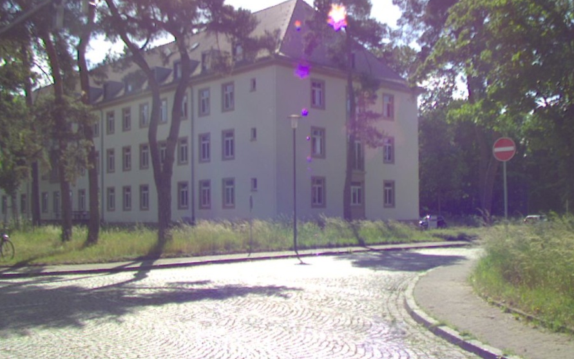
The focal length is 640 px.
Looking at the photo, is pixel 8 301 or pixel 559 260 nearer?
pixel 559 260

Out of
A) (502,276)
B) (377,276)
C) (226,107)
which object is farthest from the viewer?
(226,107)

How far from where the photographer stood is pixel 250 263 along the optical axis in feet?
73.3

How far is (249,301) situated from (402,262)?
11.0 m

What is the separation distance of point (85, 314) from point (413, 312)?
209 inches

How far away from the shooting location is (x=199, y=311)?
35.6 feet

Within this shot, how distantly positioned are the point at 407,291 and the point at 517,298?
404cm

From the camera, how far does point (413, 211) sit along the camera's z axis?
54.7 m

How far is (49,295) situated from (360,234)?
19794mm

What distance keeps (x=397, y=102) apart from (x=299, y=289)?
136 ft

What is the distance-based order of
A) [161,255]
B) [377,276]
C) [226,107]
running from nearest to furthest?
[377,276], [161,255], [226,107]

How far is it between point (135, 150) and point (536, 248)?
49.6 m

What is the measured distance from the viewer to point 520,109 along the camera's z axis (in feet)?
66.7

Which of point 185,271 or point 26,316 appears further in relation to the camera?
point 185,271

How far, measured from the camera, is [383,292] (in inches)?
540

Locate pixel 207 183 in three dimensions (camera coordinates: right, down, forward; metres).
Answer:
(-6.06, 0.32, 49.50)

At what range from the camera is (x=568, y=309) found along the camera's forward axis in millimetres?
8379

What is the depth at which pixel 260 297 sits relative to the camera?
12734mm

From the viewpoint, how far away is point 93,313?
1050cm

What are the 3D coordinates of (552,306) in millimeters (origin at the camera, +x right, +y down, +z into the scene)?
(3671, 1701, 8712)

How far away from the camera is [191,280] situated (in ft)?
52.7

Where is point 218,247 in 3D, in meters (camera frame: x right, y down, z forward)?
(-2.61, 2.54, 24.67)

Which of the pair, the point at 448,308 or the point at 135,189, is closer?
the point at 448,308
